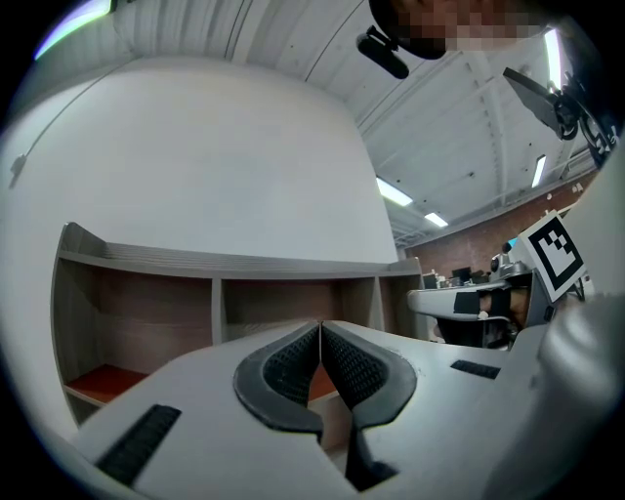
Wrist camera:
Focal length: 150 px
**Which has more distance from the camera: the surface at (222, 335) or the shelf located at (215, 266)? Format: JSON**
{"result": "shelf located at (215, 266)"}

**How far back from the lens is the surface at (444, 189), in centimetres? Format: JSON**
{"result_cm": 244.3}

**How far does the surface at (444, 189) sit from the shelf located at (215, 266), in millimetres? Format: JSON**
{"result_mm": 3895}

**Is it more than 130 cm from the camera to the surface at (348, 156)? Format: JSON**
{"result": false}

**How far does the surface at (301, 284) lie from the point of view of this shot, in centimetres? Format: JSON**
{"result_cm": 36.5}

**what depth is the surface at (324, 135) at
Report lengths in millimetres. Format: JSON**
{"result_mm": 645}

